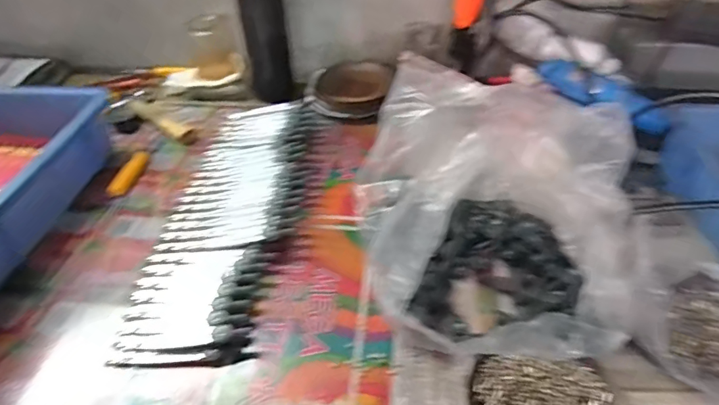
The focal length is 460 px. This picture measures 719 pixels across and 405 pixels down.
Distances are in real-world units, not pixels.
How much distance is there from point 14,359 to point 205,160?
0.892 ft

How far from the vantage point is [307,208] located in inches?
19.07

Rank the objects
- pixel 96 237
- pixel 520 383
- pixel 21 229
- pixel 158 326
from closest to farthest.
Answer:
pixel 520 383, pixel 158 326, pixel 21 229, pixel 96 237

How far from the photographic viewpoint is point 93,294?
1.387 feet

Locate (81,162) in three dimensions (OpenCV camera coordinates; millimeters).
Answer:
(-306, -44, 503)

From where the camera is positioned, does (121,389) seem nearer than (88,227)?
Yes

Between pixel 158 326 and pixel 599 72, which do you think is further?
pixel 599 72

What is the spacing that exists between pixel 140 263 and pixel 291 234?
150mm

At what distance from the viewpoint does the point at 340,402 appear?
1.130 ft

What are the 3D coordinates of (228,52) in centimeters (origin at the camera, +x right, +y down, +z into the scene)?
(-20.1, -23.0, 70.1)

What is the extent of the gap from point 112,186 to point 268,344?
0.282 metres

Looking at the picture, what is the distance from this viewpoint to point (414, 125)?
485 millimetres

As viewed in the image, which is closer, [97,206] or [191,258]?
[191,258]

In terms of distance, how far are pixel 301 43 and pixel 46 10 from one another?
0.385m

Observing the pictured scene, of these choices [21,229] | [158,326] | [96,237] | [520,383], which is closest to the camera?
[520,383]

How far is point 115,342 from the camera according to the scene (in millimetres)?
378

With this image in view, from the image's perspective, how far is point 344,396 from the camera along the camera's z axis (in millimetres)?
348

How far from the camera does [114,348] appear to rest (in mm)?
375

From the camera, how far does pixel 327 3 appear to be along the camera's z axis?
0.629 meters

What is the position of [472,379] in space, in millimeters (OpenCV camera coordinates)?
(84, 132, 340)

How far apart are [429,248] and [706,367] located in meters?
0.227

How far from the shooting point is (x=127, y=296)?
42.1 cm

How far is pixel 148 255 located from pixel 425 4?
498mm
